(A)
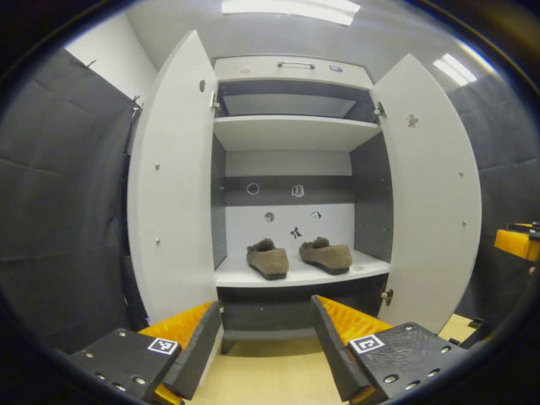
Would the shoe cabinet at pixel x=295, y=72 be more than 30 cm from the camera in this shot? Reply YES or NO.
YES
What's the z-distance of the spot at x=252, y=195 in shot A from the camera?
73.3 cm
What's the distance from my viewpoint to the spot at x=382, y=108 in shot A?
43.2 cm
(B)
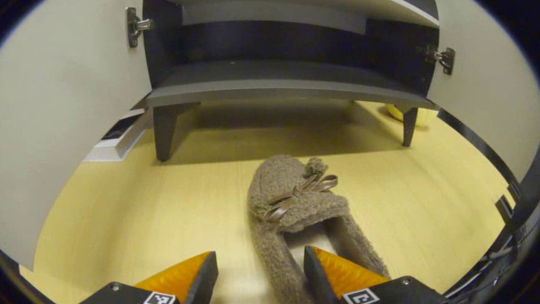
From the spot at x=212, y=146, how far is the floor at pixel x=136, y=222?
18.6 cm
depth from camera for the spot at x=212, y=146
32.2 cm
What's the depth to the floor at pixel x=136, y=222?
19.1 cm
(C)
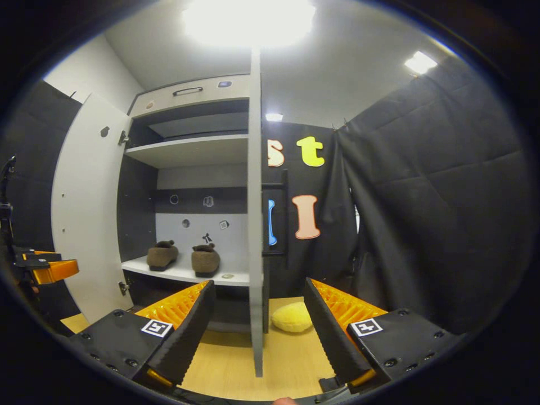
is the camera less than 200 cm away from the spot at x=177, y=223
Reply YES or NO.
YES
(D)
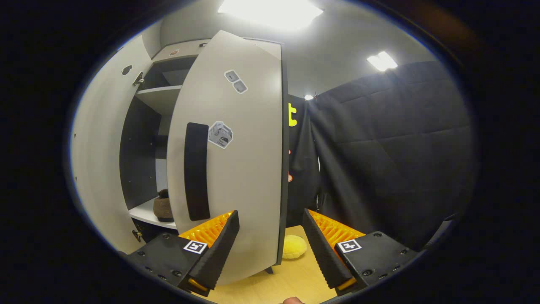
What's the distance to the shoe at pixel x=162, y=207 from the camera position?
26.6 cm
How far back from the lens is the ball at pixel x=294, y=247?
47.6 cm
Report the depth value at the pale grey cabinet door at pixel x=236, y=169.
25.0 cm
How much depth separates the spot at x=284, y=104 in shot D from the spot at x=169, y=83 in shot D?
9.3 cm
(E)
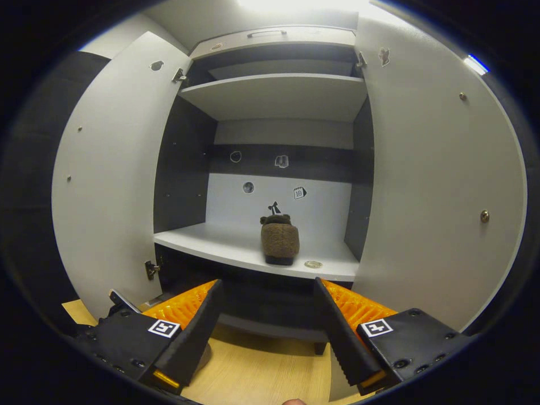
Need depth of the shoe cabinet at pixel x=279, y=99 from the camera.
44.3 cm
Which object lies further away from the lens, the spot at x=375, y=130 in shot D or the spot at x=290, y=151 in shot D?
The spot at x=290, y=151 in shot D
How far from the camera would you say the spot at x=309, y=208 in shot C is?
114.0 cm
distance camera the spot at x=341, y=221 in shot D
84.9 cm
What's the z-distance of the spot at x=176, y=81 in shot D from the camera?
43.0 cm
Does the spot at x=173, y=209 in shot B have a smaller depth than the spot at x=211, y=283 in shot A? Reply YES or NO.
YES
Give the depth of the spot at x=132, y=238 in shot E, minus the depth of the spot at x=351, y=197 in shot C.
-86.1 cm
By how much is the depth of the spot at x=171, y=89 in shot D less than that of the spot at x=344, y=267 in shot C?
77.6 cm
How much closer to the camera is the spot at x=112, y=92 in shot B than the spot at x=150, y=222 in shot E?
24.0 cm
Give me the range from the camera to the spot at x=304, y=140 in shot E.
57.3 cm
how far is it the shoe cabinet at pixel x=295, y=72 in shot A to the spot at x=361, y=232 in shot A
68.3 cm
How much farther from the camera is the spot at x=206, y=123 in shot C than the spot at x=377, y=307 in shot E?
56.3 cm
